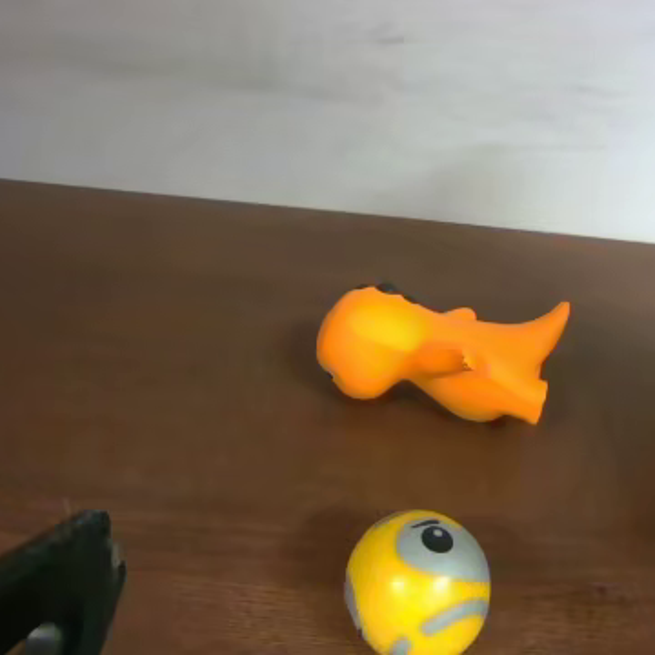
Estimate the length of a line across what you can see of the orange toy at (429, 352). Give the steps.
Actual size: about 13.0 cm
Edges: (317, 342), (541, 363)
Size in the image = sqrt((541 - 317)^2 + (363 - 342)^2) = 225 px
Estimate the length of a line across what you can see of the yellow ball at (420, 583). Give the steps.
Actual size: about 5.5 cm
Edges: (346, 583), (488, 583)
Size in the image = 488 - 346 = 142 px
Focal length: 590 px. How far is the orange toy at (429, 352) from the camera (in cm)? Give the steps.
Distance = focal length * actual size / size in the image = 590 * 13.0 / 225 = 34.1 cm
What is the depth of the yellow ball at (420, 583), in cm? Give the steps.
Distance = focal length * actual size / size in the image = 590 * 5.5 / 142 = 22.9 cm
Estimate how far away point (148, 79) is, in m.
0.558
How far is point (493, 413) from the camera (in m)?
0.341
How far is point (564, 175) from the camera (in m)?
0.592
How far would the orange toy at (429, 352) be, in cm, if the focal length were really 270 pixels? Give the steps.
Distance = focal length * actual size / size in the image = 270 * 13.0 / 225 = 15.6 cm
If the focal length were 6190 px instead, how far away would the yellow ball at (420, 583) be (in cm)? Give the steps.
Distance = focal length * actual size / size in the image = 6190 * 5.5 / 142 = 239.8 cm
